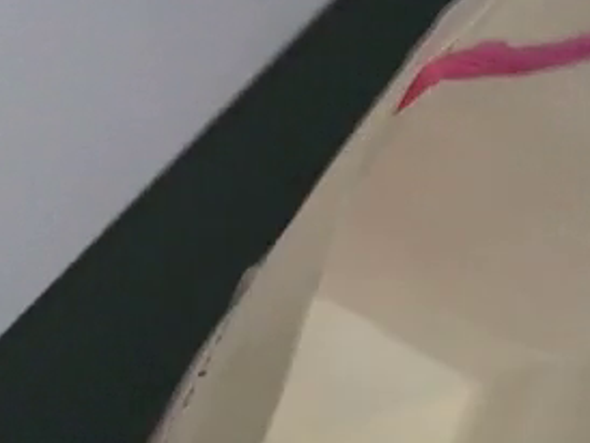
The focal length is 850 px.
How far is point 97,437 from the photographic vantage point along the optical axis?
0.485 meters

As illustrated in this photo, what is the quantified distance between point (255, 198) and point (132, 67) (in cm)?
12.2

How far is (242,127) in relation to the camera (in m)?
0.574

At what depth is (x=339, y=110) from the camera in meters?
0.541

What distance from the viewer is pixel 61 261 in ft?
1.951

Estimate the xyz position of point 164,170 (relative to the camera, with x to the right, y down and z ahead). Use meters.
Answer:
(-0.094, -0.036, 0.604)

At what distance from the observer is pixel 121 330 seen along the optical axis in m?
0.523

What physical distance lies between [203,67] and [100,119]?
82mm

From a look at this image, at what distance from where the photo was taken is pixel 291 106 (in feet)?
1.848

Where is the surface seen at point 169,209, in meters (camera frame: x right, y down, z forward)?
(-0.085, -0.008, 0.563)

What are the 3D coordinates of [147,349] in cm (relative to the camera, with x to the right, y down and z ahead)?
(-9.0, 7.8, 50.5)

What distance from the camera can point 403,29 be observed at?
55.6 cm

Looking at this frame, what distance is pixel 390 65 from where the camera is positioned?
542 mm

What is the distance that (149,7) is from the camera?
54.0cm

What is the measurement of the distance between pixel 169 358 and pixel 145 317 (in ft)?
0.128
